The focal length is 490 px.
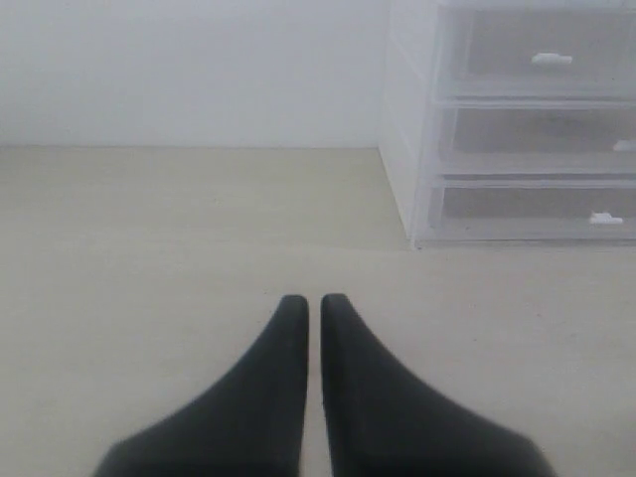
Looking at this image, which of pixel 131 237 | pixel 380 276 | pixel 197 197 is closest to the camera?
pixel 380 276

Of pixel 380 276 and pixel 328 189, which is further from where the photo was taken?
pixel 328 189

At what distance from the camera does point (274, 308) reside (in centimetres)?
40.3

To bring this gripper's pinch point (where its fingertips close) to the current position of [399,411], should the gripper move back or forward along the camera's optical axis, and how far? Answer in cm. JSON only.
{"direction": "back", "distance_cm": 5.4}

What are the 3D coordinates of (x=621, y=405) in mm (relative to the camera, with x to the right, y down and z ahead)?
(201, 125, 325)

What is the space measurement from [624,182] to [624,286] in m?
0.094

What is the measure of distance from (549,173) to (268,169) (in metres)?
0.326

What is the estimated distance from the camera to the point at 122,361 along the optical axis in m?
0.354

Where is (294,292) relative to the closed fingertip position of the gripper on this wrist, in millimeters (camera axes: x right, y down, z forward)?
(-20, 34, 300)

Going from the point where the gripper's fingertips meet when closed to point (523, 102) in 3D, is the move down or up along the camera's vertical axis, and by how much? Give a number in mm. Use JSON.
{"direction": "up", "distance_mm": 126}

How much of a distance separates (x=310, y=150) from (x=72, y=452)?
0.470 m

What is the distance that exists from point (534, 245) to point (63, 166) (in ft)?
1.845

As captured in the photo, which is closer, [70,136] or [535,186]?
[535,186]

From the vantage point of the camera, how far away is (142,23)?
23.44 inches

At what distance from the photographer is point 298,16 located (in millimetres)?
591

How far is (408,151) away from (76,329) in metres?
0.330

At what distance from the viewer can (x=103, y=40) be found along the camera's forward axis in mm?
606

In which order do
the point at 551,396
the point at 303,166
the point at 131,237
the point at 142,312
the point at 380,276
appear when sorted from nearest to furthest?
the point at 551,396, the point at 142,312, the point at 380,276, the point at 131,237, the point at 303,166

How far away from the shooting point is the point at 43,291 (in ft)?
1.380

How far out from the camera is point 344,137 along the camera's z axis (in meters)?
0.673

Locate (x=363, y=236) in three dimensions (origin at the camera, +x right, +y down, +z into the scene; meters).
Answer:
(0.048, 0.020, 0.496)

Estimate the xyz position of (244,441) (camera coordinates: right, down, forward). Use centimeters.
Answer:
(-0.8, 2.6, 5.6)

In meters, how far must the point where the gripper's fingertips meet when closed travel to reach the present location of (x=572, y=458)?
0.255

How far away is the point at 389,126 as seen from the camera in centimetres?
59.0

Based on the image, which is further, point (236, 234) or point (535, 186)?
point (236, 234)

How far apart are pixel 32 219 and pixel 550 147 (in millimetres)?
517

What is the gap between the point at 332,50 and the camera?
0.612 meters
